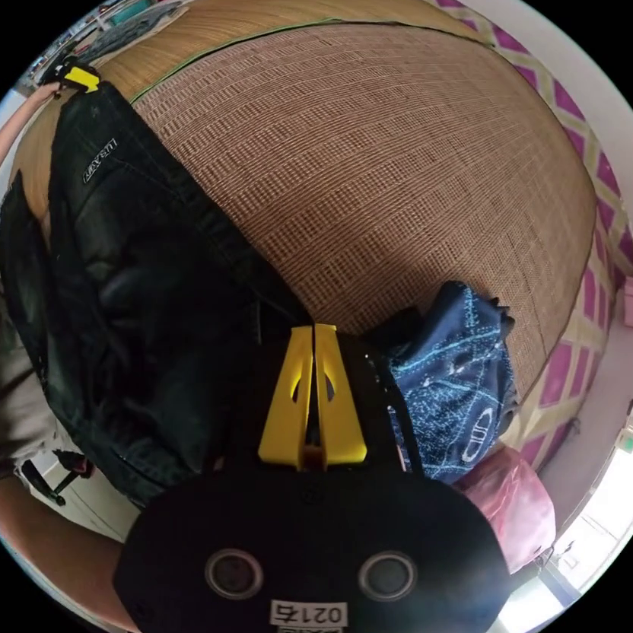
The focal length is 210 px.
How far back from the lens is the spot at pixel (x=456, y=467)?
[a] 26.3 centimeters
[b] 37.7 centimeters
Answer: a
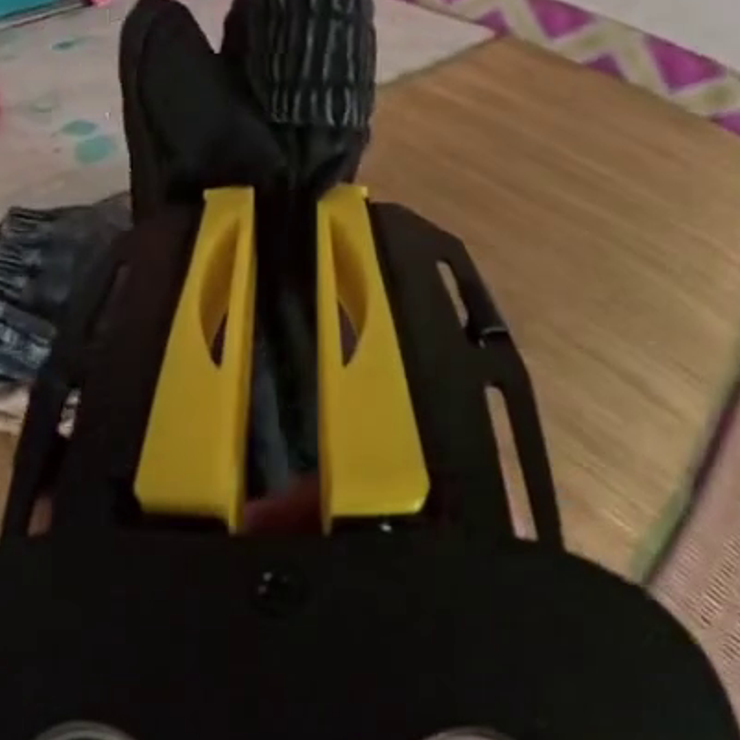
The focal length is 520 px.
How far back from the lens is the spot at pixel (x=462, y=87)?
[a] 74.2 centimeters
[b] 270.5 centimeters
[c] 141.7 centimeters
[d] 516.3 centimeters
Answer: c
